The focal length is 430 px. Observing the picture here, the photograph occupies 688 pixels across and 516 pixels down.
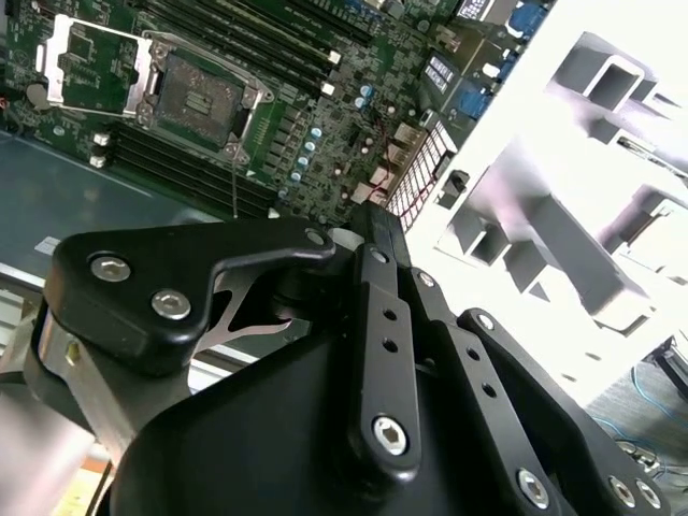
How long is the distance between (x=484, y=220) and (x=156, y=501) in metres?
0.371

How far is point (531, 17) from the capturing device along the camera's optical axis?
19.1 cm

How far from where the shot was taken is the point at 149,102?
1.079ft

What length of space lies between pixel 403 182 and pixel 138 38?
0.698 feet

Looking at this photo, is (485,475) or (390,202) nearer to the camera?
(485,475)

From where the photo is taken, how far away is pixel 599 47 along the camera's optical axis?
0.310m

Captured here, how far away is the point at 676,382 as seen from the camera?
1.060m

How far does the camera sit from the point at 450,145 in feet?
0.803

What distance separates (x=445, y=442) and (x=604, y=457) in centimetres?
3.3

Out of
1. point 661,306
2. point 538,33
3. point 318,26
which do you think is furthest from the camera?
point 661,306

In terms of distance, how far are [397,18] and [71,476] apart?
19.26 inches

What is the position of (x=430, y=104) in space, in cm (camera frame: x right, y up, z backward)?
(6.4, 11.0, -30.9)

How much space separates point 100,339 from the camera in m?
0.069

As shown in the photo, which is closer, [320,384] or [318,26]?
[320,384]

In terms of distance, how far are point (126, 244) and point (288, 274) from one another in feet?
0.128

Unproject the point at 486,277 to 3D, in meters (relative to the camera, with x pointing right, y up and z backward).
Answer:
(0.146, -0.022, -0.430)

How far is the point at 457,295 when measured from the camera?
1.455ft

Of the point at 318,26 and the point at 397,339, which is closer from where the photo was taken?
the point at 397,339

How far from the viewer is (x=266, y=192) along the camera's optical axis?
0.365 m

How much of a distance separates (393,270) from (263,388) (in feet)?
0.192

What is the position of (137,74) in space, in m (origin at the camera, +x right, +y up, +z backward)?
(-0.153, 0.135, -0.315)

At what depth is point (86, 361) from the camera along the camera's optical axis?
71 millimetres

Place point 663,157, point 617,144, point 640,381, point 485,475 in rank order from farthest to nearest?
point 640,381 > point 663,157 > point 617,144 > point 485,475
